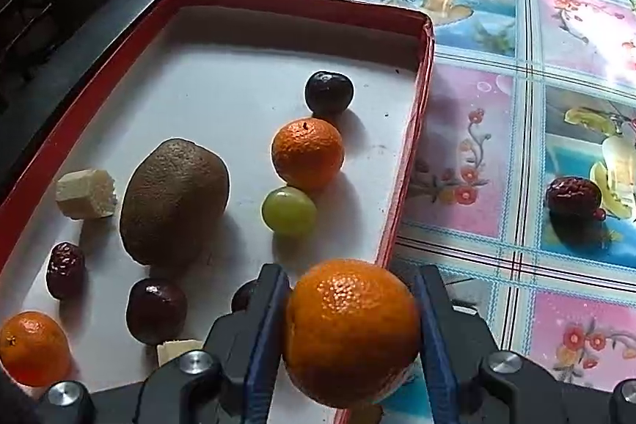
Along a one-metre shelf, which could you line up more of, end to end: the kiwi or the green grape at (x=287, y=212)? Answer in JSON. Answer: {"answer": "the green grape"}
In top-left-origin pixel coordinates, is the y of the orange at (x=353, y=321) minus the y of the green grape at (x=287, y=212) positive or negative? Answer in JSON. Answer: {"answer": "positive"}
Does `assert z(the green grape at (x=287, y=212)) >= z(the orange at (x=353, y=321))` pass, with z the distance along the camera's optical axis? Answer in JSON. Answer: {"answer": "yes"}
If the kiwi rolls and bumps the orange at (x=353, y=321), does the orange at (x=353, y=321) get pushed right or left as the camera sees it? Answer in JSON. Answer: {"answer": "right"}
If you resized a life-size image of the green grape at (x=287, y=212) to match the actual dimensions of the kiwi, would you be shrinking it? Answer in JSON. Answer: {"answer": "no"}
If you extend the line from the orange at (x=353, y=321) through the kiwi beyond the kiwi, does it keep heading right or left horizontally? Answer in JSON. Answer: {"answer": "left"}
